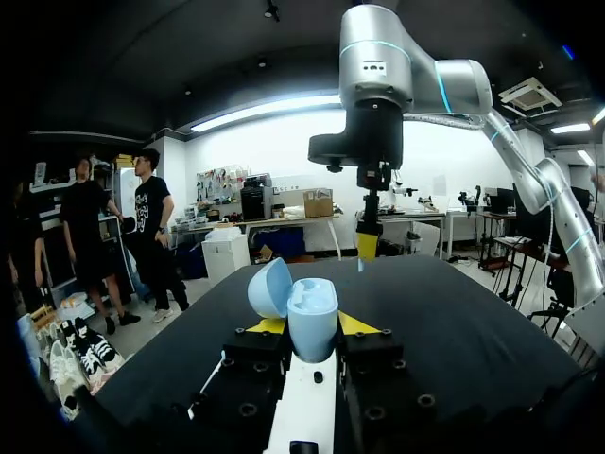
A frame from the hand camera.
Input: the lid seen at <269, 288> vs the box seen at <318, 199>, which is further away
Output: The box
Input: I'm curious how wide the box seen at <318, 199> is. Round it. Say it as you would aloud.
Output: Thirty-three centimetres
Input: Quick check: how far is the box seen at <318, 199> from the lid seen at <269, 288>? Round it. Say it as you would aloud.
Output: Two hundred thirty-four centimetres
